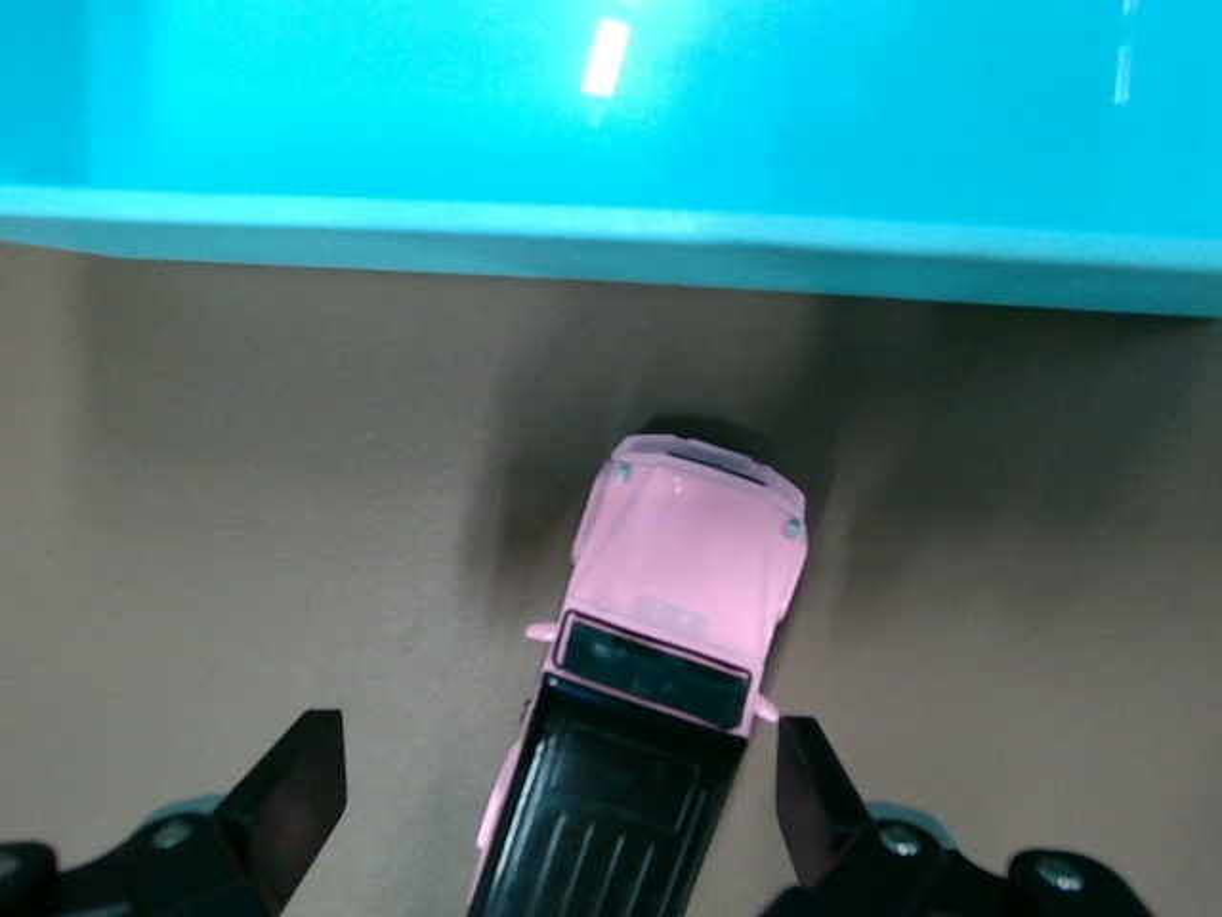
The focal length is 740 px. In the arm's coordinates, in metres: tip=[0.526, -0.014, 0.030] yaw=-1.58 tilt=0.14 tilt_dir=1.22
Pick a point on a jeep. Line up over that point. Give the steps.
Jeep: pixel (686, 554)
Where the gripper would land: (567, 730)
Gap right in the image ≈ 0.027 m
Gap up in the image ≈ 0.040 m
Image right, in the arm's axes = (cos(yaw), sin(yaw)) = (cos(-1.58), sin(-1.58)) = (-0.009, -1.000)
Image up, in the arm's axes = (-sin(yaw), cos(yaw)) = (1.000, -0.009)
Move = gap right × image right + gap up × image up = 0.027 × (-0.009, -1.000) + 0.040 × (1.000, -0.009) = (0.040, -0.027) m
Goal = tip + move = (0.526, -0.014) + (0.040, -0.027) = (0.566, -0.041) m
Distance to move = √(0.040² + (-0.027)²) = 0.048 m
Lined up before moving (within 0.02 m)? 0.048 ≥ 0.02, so no
